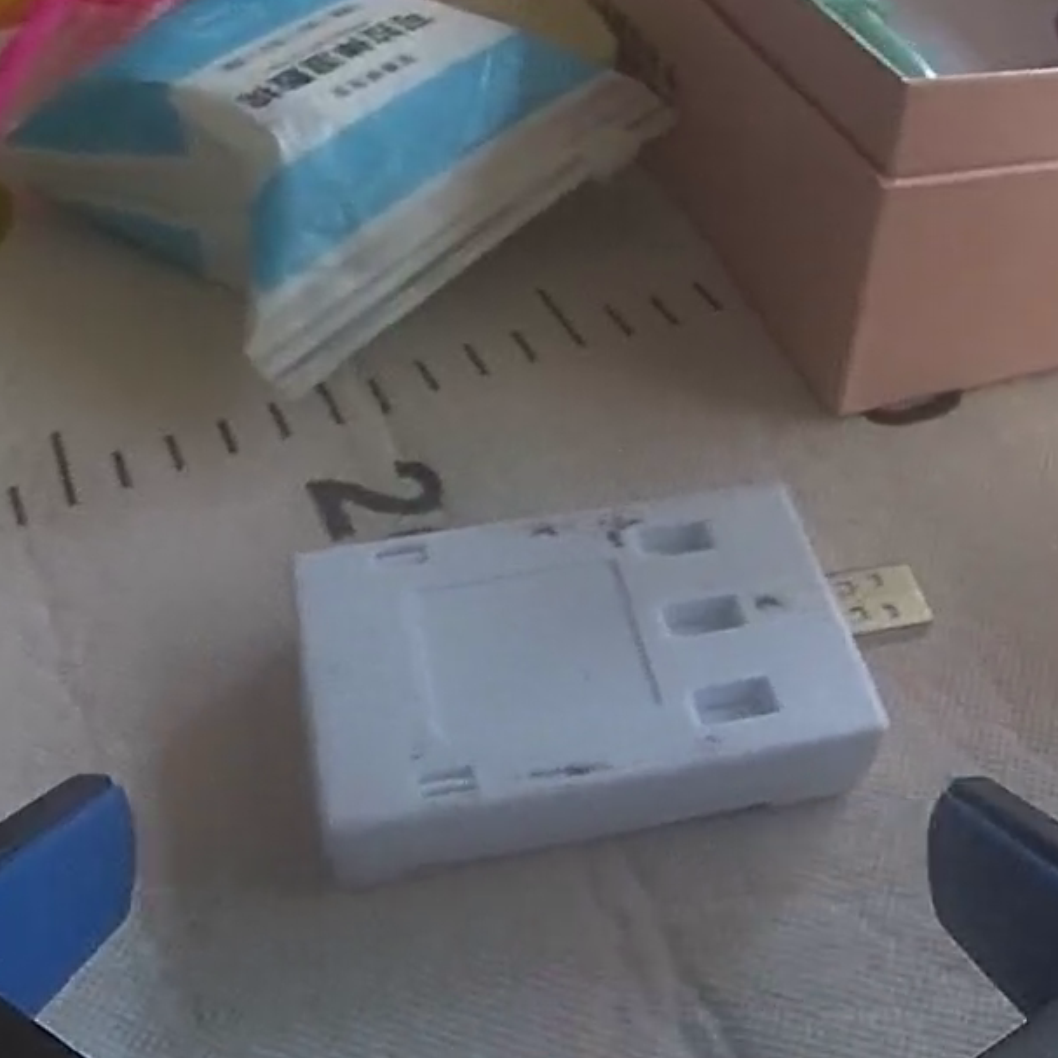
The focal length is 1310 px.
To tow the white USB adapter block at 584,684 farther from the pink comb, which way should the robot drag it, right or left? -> right
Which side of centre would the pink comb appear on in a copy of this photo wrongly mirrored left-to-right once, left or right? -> right
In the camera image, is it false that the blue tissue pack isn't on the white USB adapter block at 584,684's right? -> no
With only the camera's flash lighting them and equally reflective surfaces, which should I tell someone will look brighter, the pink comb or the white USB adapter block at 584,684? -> the white USB adapter block
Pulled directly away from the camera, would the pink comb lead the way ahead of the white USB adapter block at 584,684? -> yes
